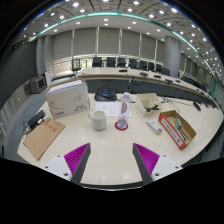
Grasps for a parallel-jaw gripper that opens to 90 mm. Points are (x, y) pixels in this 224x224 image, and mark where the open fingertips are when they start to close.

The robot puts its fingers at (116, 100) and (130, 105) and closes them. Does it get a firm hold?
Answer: No

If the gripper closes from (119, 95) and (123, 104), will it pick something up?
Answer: No

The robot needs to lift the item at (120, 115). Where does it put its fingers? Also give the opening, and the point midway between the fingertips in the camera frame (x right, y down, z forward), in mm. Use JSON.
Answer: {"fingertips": [[119, 97], [132, 102]], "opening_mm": 82, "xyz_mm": [71, -62, 457]}

